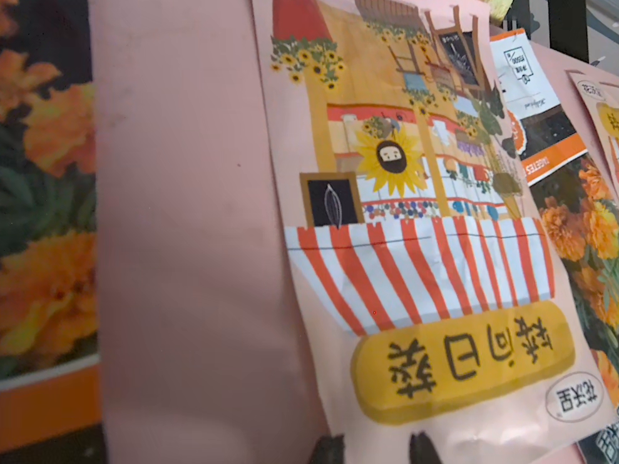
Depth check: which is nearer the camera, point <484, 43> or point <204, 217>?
Point <204, 217> is the nearer one.

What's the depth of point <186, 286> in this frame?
I'd estimate 0.102 m.

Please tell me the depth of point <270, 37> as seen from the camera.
Its depth is about 0.139 m.

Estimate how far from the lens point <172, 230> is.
0.105 m or so.

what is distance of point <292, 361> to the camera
I'd estimate 0.106 m.

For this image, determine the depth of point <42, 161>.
It's 0.097 m away.

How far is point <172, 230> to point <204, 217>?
0.008 m or so.

